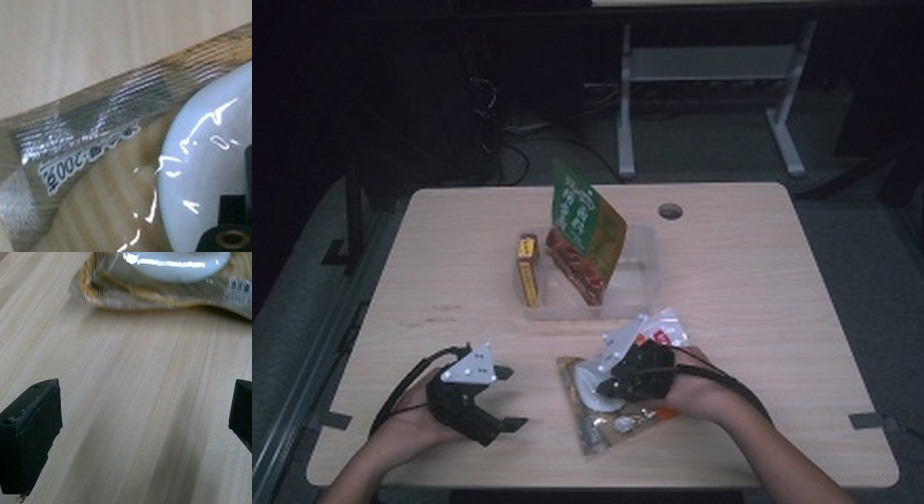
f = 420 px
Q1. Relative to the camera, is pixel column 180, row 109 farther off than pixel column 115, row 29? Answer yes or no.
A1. no

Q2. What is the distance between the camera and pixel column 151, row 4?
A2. around 0.150 m

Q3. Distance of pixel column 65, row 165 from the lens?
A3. around 0.136 m

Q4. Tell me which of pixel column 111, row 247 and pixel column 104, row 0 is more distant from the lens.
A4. pixel column 104, row 0

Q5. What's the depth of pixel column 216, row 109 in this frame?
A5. around 0.111 m

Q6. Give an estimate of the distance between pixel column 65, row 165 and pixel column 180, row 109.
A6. around 0.042 m

